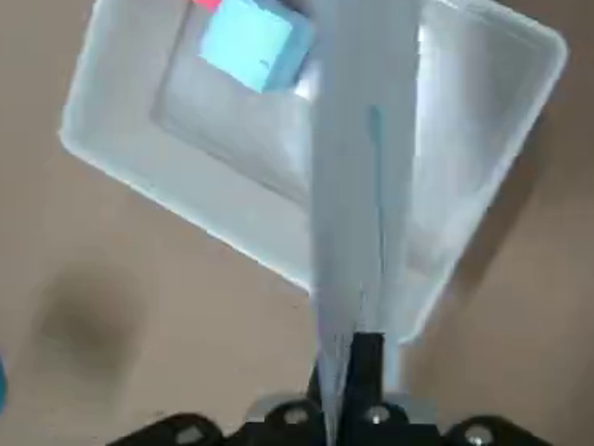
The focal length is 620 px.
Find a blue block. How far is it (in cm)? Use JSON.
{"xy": [255, 40], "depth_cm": 47.1}
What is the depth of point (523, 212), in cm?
50.5
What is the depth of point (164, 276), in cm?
61.3
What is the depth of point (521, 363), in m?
0.532
